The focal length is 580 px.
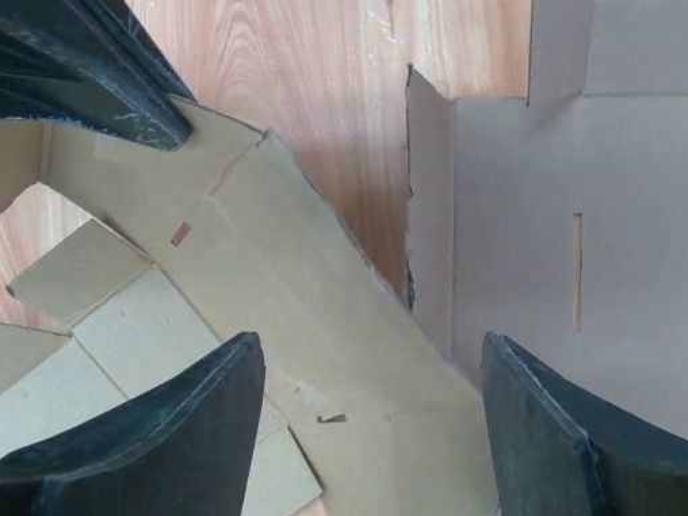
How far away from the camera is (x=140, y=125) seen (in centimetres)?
14.9

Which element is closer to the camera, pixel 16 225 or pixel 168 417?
pixel 168 417

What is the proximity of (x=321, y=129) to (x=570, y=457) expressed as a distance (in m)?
0.26

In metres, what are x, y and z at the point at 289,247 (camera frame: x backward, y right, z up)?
(-0.187, -0.017, 0.003)

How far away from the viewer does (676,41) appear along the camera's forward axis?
0.912 feet

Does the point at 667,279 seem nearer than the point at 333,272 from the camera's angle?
No

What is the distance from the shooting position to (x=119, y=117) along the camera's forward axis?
0.479 ft

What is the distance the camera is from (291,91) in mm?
314

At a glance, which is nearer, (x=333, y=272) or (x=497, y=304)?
(x=333, y=272)

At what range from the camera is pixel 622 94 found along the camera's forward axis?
0.942 ft

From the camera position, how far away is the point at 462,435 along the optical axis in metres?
0.18

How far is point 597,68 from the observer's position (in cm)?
28.5

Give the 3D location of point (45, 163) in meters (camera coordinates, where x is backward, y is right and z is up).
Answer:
(-0.251, -0.125, 0.040)

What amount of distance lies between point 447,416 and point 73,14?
148mm

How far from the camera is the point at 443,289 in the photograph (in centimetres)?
28.9

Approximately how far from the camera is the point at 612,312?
0.931 ft

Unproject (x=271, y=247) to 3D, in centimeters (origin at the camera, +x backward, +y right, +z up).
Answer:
(-19.5, -2.4, 0.3)

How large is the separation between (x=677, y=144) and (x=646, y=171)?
20 millimetres

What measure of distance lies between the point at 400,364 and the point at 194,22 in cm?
23.3

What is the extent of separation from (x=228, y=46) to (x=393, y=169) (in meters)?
0.11

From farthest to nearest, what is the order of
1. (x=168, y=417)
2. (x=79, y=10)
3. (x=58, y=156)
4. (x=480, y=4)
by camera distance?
(x=480, y=4) → (x=58, y=156) → (x=79, y=10) → (x=168, y=417)

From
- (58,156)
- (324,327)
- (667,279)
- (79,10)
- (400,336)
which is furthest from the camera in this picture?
(667,279)

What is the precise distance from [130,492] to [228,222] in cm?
14.1
